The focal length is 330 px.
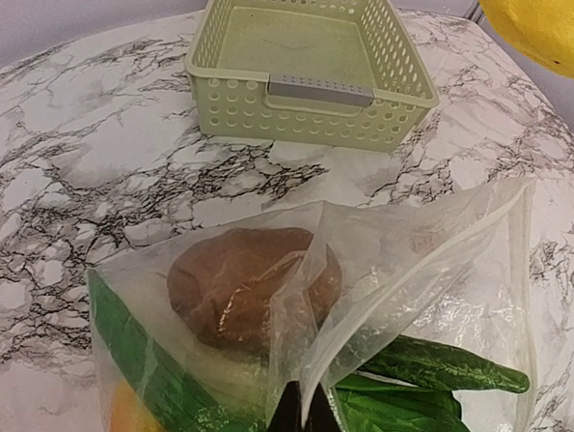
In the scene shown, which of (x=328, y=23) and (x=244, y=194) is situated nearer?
(x=244, y=194)

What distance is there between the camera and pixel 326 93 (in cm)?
22.8

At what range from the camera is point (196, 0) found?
40.0 centimetres

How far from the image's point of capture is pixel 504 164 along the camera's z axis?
1.144 feet

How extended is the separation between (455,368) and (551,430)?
0.738ft

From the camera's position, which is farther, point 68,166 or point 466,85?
point 466,85

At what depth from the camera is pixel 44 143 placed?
265 mm

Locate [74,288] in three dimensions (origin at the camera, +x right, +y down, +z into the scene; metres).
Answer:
(-0.164, 0.054, 0.211)

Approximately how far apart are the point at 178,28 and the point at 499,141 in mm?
459

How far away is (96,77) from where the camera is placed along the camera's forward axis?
315 millimetres

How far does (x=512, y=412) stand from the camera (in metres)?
0.21

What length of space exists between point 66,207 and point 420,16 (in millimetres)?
644

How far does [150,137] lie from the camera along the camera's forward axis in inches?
11.19

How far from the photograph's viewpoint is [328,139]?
0.978 ft

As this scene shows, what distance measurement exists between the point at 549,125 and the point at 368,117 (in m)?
0.44

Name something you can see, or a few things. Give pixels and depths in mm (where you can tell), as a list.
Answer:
- zip-top bag [411, 266]
- basket [228, 107]: 256 mm
- green pod [441, 366]: 145 mm

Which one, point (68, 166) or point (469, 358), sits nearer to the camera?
point (469, 358)

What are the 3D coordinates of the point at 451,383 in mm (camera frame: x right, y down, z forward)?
(86, 88, 141)
